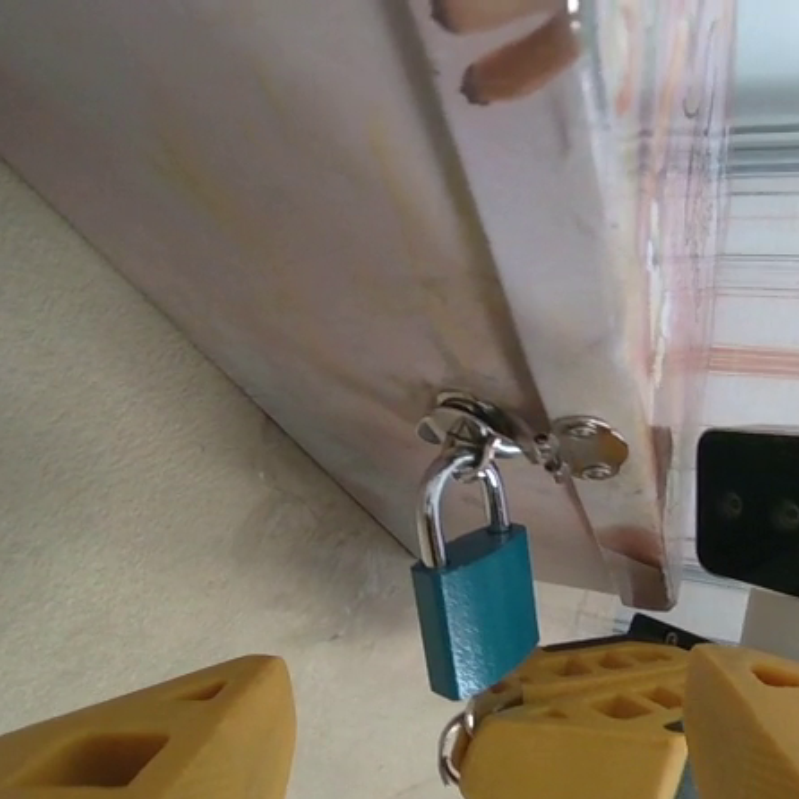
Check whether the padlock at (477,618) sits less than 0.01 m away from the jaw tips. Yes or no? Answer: no
